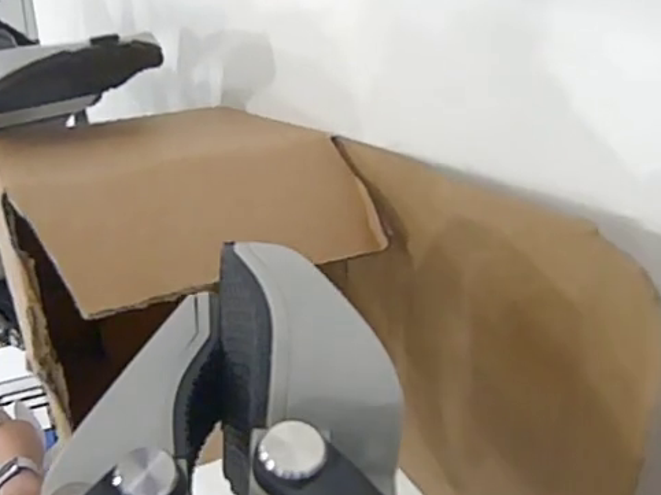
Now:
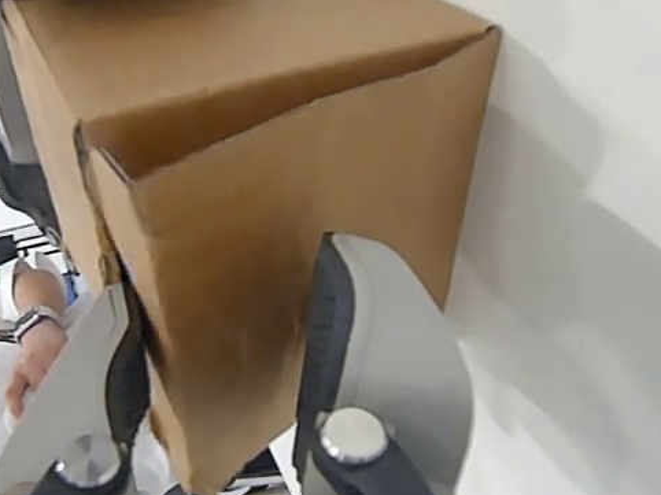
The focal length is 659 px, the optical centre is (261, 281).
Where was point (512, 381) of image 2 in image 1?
hidden
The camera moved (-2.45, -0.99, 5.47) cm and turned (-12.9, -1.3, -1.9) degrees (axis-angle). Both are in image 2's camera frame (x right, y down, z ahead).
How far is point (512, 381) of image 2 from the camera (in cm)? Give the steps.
Same point in image 1: hidden, so can't triangulate
Depth ≈ 14.9 cm
